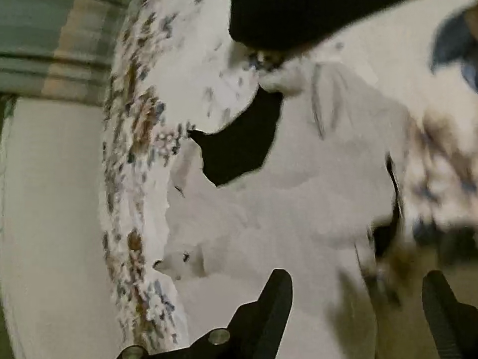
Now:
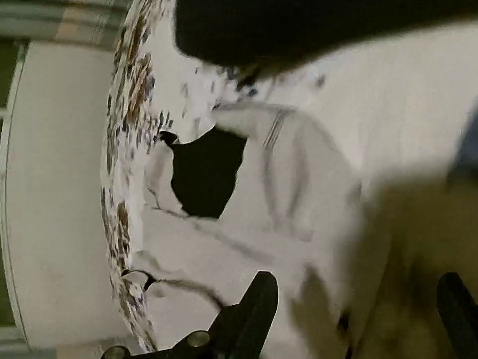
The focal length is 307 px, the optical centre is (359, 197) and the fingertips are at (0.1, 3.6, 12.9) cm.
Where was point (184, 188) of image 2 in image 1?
[219, 164]
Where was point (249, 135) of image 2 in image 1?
[294, 86]
